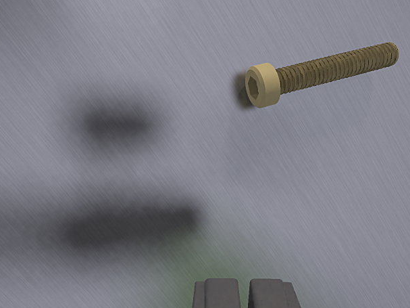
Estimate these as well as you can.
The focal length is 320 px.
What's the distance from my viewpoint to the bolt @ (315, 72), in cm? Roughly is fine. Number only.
12

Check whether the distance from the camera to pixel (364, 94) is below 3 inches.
no

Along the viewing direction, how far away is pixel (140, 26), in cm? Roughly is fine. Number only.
11

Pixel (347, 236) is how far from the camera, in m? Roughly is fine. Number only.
0.14

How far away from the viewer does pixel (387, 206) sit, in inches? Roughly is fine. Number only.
6

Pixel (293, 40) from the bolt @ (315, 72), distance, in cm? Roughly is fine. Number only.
2

